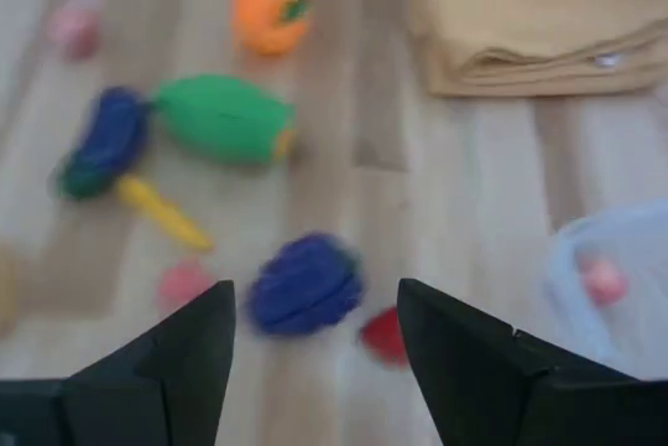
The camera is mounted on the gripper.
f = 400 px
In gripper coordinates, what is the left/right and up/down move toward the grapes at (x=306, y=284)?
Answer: 0.2 centimetres right; 3.8 centimetres down
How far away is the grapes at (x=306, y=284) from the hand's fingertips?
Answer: roughly 8.4 centimetres
